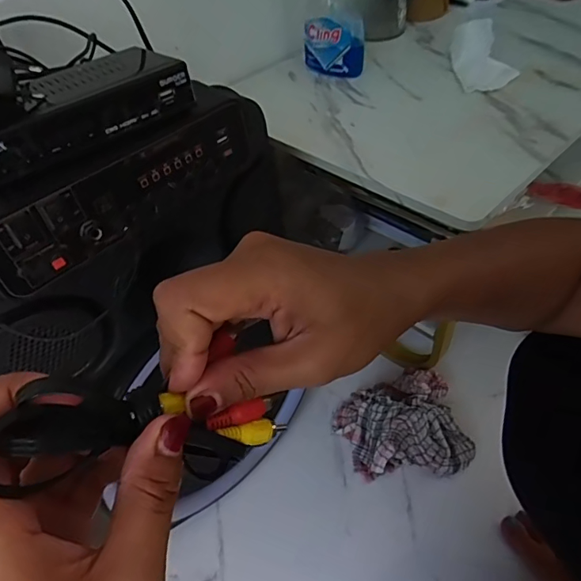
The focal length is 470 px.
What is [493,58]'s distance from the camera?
0.670m

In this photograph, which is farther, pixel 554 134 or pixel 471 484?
pixel 471 484

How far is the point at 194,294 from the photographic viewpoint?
171mm

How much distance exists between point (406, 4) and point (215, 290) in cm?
81.3

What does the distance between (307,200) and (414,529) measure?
1.695 ft

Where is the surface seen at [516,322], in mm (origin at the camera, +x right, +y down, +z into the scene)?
(163, 23, 340)

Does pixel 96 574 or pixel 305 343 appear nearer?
pixel 96 574

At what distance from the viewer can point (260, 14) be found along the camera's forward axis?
2.514ft

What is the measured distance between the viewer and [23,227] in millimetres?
322

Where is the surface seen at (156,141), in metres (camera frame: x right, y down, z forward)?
(-0.106, -0.117, 0.371)

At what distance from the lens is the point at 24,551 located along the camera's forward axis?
0.447ft

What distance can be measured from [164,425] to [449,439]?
1.975 feet

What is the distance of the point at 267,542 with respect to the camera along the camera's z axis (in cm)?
64.0

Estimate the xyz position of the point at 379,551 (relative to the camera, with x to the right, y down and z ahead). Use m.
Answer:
(0.118, 0.346, 0.626)

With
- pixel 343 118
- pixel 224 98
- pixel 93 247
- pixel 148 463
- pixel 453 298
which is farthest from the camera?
pixel 343 118

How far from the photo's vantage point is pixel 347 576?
0.610 m

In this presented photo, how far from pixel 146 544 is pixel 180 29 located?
94.3 cm

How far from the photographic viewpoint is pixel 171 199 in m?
0.391

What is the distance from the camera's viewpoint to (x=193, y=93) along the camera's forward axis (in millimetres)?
379

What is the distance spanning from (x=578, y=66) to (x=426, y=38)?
24.5cm

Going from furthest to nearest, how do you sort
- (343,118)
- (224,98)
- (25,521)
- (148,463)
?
(343,118) → (224,98) → (148,463) → (25,521)

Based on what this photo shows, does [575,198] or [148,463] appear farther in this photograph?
[575,198]

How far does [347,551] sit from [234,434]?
52.1 cm
